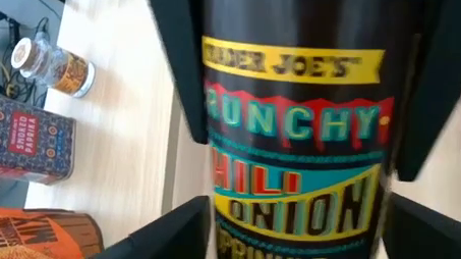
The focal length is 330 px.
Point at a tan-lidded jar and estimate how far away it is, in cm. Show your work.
Pixel: (46, 63)
Opposite edges: (44, 83), (61, 49)
Apparent span = √((61 - 44)² + (83 - 49)²) = 38 px
True span ≈ 3.7 cm
Distance = focal length · true span / apparent span = 330 · 3.7 / 38 = 32.1 cm
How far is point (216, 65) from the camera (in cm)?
6.6
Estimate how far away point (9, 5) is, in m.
2.484
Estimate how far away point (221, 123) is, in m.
0.069
